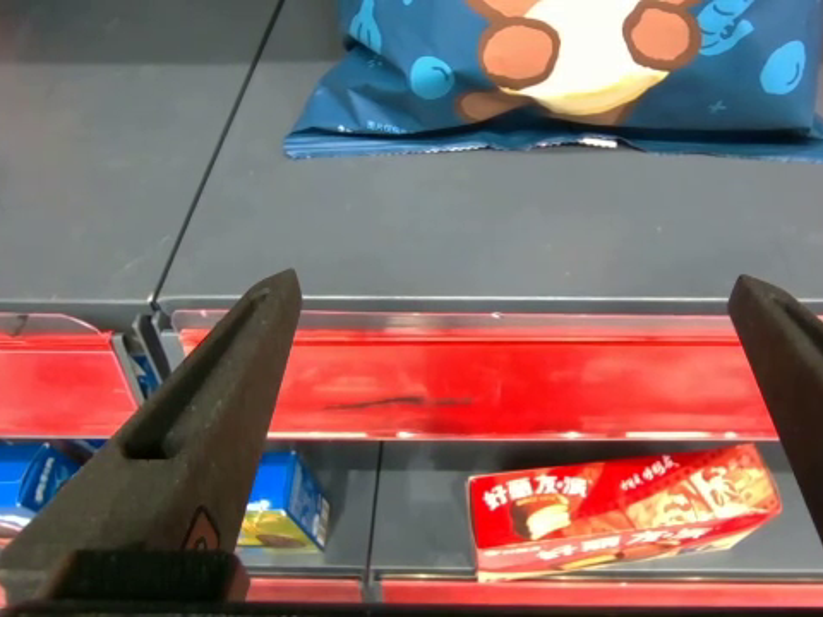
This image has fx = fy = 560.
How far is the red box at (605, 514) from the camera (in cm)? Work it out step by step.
Physical span ≈ 24.0 cm
Edges: (474, 530), (777, 494)
Span in pixels = sqrt((777 - 474)^2 + (530 - 494)^2) = 305 px
Distance from the camera = focal length * physical span / span in pixels = 560 * 24.0 / 305 = 44.1 cm
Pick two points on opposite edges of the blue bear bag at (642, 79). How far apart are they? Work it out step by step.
Physical span ≈ 17.5 cm
Edges: (325, 76), (817, 81)
Span in pixels = sqrt((817 - 325)^2 + (81 - 76)^2) = 492 px
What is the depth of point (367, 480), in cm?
54.7
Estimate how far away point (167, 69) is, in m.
0.24
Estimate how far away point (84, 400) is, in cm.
18.4
